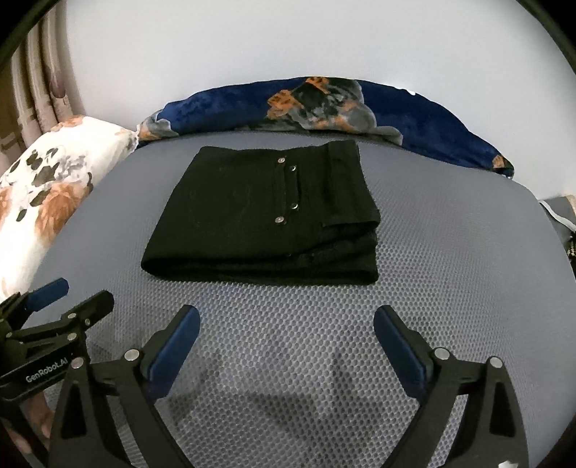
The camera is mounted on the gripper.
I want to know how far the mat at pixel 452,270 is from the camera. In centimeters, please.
Close to 22.0 centimeters.
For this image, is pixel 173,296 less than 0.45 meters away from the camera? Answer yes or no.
Yes
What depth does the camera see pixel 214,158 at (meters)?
0.319 meters or so.
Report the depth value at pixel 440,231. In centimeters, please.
The camera is 26.4 centimeters from pixel 440,231.
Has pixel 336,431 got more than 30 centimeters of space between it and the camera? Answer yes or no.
No
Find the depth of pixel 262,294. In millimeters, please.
Roughly 213 millimeters.
